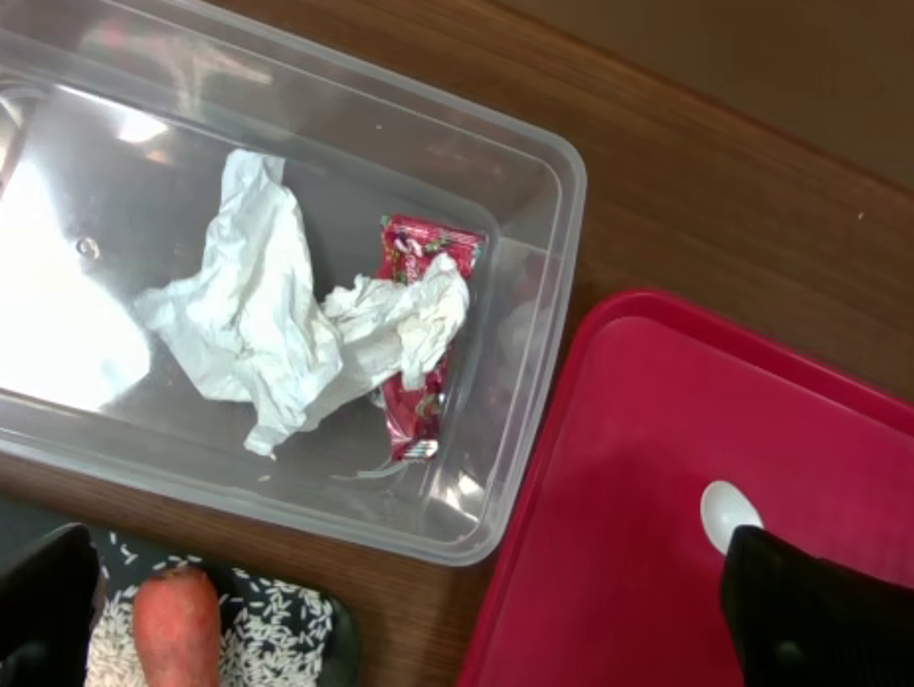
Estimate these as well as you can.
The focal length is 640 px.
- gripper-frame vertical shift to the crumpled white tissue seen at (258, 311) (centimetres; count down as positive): 5.7
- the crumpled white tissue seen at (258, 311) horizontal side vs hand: left
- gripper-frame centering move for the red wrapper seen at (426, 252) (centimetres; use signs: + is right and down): 0.5, 4.0
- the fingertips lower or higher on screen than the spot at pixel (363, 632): higher
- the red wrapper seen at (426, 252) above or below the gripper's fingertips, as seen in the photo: above
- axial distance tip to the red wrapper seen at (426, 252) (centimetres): 25.6
